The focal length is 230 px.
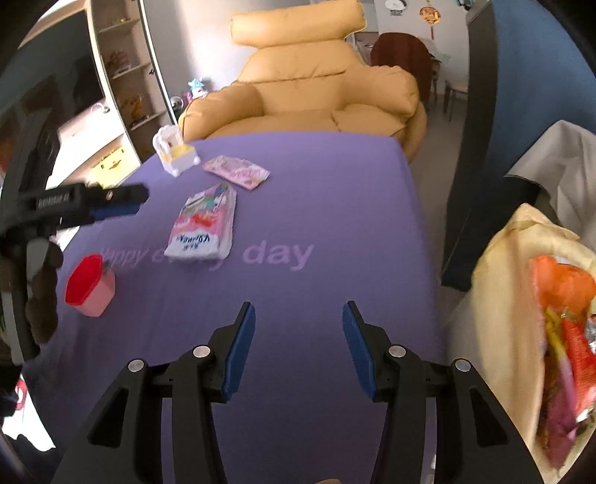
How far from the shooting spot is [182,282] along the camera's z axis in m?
0.187

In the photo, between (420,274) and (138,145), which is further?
(138,145)

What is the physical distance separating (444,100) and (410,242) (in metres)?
3.271

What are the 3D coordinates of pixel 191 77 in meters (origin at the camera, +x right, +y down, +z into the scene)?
(-1.070, -1.720, 1.619)

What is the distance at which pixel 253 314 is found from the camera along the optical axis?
10.9cm

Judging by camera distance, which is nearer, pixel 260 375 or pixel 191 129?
pixel 260 375

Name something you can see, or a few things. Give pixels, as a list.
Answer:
- lined trash bin (503,298)

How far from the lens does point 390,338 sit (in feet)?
0.453

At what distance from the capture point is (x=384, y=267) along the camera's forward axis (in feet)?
0.577

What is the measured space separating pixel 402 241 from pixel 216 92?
2.552ft

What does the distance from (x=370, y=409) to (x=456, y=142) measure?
2.222m

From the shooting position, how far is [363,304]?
0.158m

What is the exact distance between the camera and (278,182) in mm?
273

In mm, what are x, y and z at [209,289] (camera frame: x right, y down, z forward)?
(-74, 32, 180)

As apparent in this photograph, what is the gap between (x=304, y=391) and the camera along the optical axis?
12.2cm

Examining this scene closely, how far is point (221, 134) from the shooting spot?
0.576 m

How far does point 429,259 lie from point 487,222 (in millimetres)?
477

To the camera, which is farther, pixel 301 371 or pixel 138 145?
pixel 138 145
